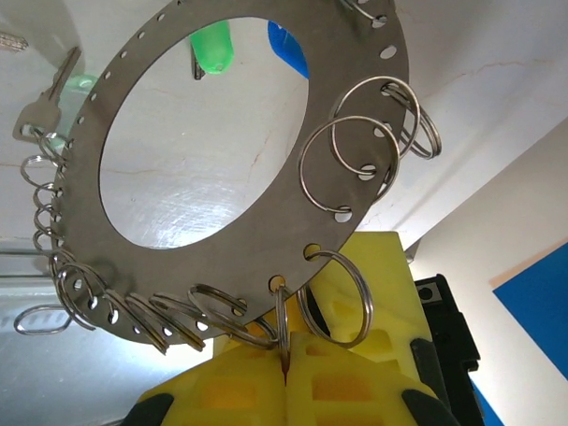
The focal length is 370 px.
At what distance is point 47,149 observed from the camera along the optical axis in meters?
0.21

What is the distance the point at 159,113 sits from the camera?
22.9cm

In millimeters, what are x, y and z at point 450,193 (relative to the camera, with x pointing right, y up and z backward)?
(245, 28, -542)

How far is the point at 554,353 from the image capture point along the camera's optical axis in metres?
0.57

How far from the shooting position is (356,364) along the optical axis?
72mm

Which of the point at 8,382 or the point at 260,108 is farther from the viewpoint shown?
the point at 8,382

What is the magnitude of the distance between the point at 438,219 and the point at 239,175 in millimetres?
416

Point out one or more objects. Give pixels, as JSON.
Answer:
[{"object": "keyring", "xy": [224, 269]}]

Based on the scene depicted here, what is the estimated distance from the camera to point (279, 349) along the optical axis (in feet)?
0.26

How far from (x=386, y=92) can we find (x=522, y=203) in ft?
2.09

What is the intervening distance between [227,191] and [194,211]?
0.03 meters

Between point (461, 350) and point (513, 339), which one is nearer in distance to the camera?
point (461, 350)

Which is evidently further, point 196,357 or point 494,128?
point 196,357

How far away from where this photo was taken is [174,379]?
2.73 inches

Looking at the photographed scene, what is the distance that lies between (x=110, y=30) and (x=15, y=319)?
11.10 inches

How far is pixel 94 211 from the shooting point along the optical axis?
16.4 centimetres

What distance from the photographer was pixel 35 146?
21.0 cm

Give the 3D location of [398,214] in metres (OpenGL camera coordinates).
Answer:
(0.160, -0.002, -0.518)
